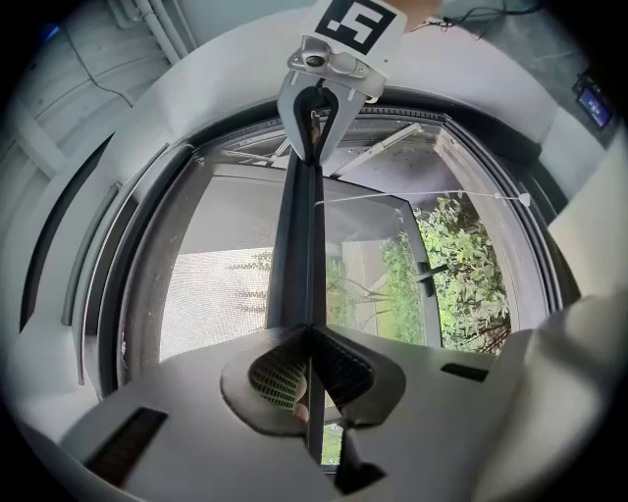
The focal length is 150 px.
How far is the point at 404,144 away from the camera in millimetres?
382

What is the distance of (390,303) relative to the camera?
395mm

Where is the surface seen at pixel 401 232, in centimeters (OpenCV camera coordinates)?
(33.7, -6.5, 51.5)

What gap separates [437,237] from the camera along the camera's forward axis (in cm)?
51.7

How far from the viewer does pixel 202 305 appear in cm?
27.9

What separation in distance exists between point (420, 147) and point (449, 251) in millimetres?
398

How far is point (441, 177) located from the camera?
20.26 inches

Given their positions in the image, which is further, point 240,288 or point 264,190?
point 264,190

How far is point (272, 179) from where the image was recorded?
18.28 inches

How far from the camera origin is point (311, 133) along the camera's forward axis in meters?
0.164

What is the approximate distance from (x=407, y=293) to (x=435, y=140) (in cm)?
50.9

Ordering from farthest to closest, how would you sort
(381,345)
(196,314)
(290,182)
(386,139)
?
1. (386,139)
2. (196,314)
3. (290,182)
4. (381,345)

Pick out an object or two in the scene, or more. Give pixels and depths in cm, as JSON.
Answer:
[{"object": "bar", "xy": [300, 256], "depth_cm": 12.5}]

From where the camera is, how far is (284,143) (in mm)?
377

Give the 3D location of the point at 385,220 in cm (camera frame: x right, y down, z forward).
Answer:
(27.1, -11.2, 52.3)

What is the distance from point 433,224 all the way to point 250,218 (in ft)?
2.325

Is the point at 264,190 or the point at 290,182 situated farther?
the point at 264,190

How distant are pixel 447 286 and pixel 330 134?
658mm
